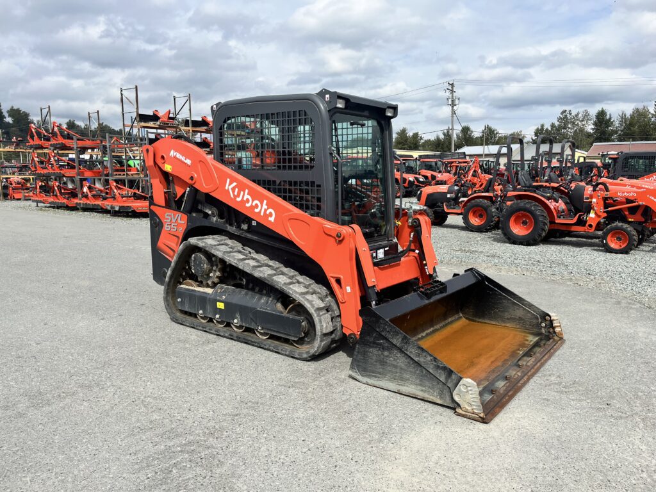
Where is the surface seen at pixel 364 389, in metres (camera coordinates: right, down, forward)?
(0.28, 1.12, 3.92)

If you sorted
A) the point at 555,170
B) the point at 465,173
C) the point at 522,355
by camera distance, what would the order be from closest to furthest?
1. the point at 522,355
2. the point at 555,170
3. the point at 465,173

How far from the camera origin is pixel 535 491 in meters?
2.70

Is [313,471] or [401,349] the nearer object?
[313,471]

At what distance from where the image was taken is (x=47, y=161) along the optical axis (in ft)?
74.2

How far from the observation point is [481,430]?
3311 mm

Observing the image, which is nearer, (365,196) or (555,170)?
(365,196)

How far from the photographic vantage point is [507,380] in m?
3.90

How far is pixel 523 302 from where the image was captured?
4988 mm

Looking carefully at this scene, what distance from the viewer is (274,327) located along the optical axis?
4562 millimetres

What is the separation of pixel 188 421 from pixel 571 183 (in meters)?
11.1

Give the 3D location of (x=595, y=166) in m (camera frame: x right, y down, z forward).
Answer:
(10.13, -3.02, 19.03)

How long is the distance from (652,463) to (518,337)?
1895 mm

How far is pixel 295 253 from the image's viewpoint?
478cm

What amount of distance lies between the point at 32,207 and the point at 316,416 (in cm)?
2429

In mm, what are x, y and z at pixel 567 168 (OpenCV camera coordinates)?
(6469, -2087, 13578)

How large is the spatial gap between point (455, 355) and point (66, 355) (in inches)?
140

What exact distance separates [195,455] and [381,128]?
11.9 feet

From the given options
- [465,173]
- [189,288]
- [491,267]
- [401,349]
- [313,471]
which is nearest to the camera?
[313,471]

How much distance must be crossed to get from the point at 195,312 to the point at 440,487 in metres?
3.31

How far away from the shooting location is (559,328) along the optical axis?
4.81m

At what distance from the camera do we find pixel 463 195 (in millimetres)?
14953

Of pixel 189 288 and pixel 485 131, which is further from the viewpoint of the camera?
pixel 485 131
